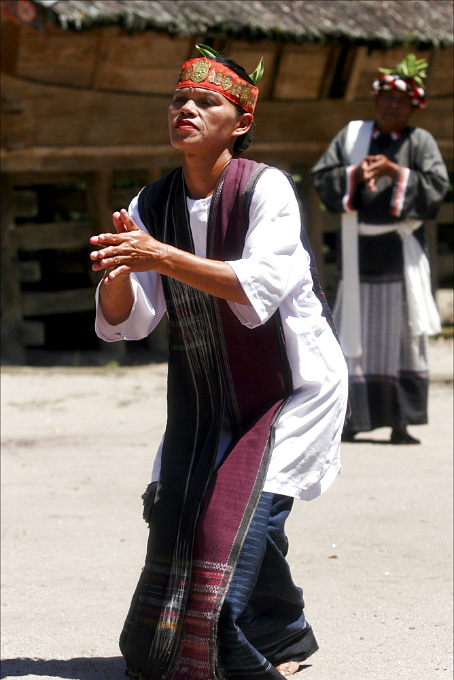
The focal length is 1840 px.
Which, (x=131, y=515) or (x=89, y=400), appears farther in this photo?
(x=89, y=400)

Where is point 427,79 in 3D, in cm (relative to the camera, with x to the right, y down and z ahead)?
(193, -251, 1771)

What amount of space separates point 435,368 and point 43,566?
8286 mm

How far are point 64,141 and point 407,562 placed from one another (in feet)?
25.6

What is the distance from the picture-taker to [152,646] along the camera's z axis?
15.6 feet

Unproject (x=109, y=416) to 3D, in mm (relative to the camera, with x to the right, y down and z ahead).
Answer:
(-778, 507, 12197)

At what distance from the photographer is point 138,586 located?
498cm

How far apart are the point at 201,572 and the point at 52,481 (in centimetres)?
498

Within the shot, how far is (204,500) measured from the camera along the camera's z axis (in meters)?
4.80

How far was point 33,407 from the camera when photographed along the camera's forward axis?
1247cm

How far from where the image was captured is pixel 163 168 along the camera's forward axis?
16560 millimetres

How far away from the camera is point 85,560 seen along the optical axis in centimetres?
758

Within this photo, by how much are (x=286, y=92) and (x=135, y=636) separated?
11980mm

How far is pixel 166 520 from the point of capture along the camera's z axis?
487 centimetres

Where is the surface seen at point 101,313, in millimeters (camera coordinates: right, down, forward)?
(-335, -70, 4917)

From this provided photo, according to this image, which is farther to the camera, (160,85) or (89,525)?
(160,85)

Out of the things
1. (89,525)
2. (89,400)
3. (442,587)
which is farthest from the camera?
(89,400)

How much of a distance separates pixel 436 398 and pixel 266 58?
3.79 meters

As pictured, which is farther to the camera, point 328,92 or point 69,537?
point 328,92

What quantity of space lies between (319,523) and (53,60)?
6.63 m

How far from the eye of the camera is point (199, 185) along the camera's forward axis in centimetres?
495

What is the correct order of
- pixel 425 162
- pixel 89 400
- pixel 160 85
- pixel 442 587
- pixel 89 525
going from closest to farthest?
pixel 442 587, pixel 89 525, pixel 425 162, pixel 89 400, pixel 160 85

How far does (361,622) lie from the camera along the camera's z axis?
645cm
